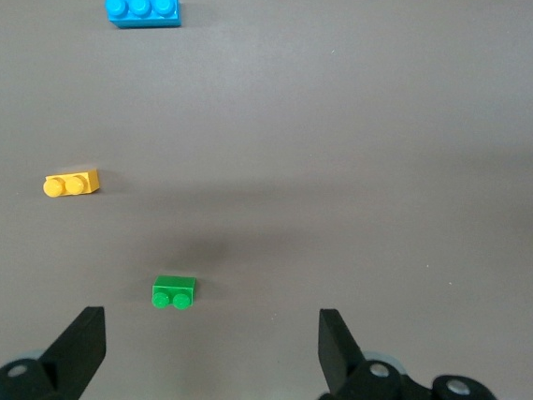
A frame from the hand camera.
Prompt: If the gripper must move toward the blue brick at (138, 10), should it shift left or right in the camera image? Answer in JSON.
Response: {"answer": "left"}

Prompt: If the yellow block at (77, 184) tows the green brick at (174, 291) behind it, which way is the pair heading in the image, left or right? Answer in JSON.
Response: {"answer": "left"}

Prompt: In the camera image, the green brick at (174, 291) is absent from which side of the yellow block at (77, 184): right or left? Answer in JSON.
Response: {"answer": "left"}

